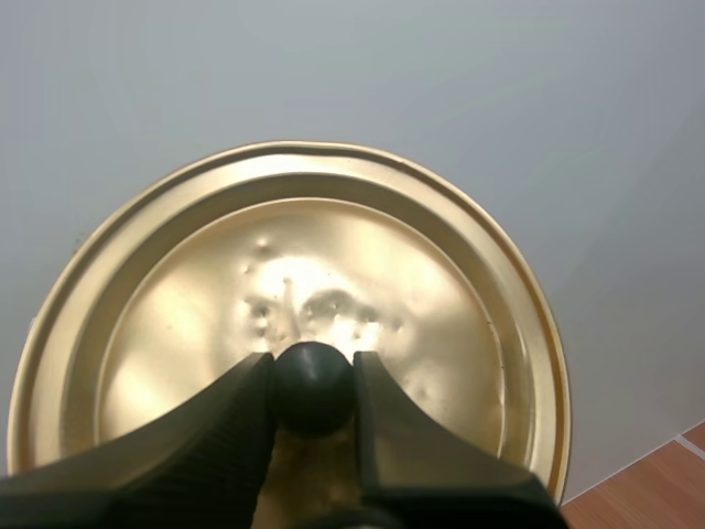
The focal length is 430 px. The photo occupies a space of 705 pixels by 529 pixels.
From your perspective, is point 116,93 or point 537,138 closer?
point 116,93

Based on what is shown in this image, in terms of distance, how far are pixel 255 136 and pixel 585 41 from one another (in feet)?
0.902

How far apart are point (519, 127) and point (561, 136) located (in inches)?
1.77

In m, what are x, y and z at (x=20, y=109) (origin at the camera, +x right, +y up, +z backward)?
(-0.195, 0.088, -0.243)

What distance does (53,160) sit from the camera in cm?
25.5

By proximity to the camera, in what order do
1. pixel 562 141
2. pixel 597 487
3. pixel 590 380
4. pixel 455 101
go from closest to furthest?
pixel 455 101
pixel 562 141
pixel 590 380
pixel 597 487

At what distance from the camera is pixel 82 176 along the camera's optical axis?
262mm

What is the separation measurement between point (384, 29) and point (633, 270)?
35.4cm

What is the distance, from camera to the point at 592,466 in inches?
21.13

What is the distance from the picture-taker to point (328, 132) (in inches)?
11.84

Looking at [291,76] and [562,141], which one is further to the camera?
[562,141]

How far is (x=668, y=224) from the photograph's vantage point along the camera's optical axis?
1.447ft

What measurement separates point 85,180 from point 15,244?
5.9cm

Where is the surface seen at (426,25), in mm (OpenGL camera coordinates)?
(47, 167, -299)

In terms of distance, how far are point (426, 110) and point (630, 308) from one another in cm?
32.9

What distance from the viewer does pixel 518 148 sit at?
0.354 m

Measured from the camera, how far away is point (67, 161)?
0.845 ft

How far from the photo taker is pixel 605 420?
51.5cm

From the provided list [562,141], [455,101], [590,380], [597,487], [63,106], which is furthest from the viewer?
[597,487]

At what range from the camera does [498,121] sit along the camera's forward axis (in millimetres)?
341

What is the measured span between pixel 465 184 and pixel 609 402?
35.1cm

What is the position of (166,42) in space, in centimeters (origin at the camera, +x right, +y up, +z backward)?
(-11.6, 13.3, -25.5)

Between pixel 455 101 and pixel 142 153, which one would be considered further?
pixel 455 101
